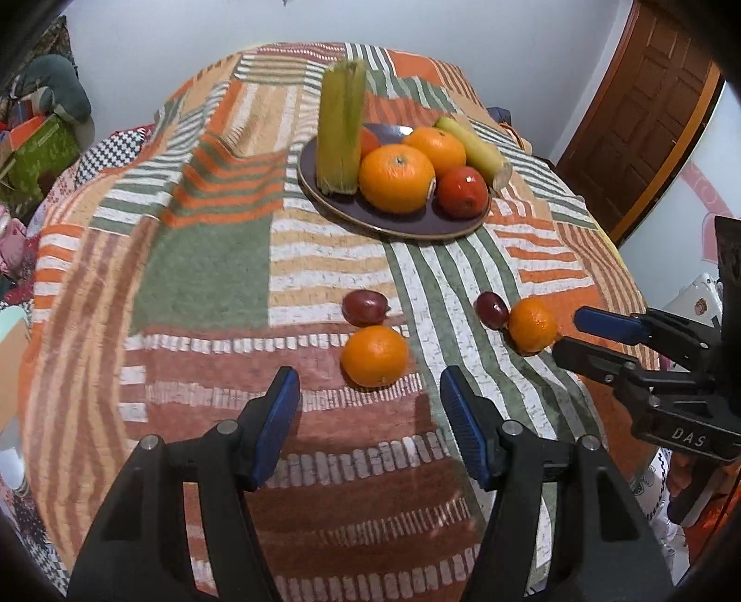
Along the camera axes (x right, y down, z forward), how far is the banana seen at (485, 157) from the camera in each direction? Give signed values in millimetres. (114, -142, 245)
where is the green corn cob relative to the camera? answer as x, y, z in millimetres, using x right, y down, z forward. (-20, -155, 161)
